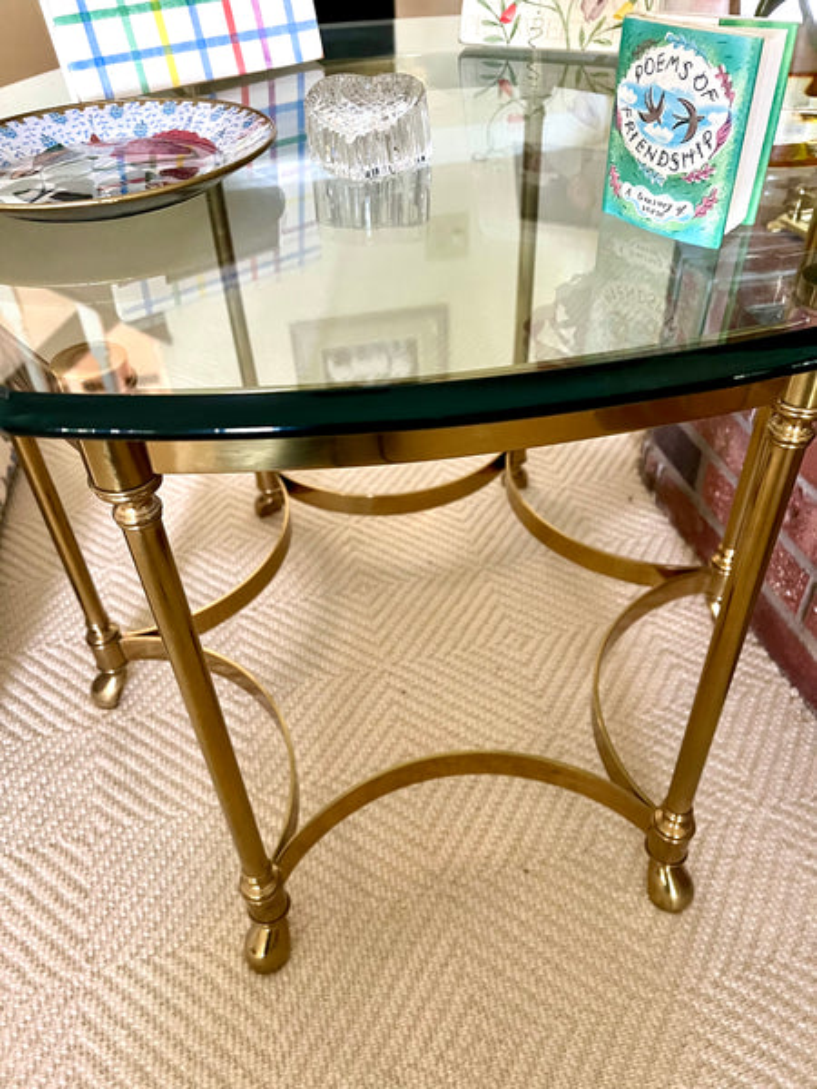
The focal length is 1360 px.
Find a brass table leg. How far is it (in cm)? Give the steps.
Location: (193, 681)
Edges: (113, 445), (284, 961)
Span in the image = √((284 - 113)² + (961 - 445)²) = 544 px
Physical span ≈ 39.6 cm
Distance from the camera = focal length × physical span / span in the image = 1360 × 39.6 / 544 = 99.0 cm
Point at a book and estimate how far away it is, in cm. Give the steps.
Location: (694, 122)
Edges: (663, 233), (727, 17)
Span in the image = √((727 - 663)² + (233 - 17)²) = 225 px
Physical span ≈ 15.0 cm
Distance from the camera = focal length × physical span / span in the image = 1360 × 15.0 / 225 = 90.7 cm
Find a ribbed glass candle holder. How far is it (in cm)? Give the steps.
Location: (369, 124)
Edges: (307, 124), (429, 127)
Span in the image = √((429 - 307)² + (127 - 124)²) = 122 px
Physical span ≈ 9.7 cm
Distance from the camera = focal length × physical span / span in the image = 1360 × 9.7 / 122 = 108.1 cm
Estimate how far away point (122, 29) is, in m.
1.21
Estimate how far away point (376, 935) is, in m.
1.22
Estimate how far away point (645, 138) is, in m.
0.93
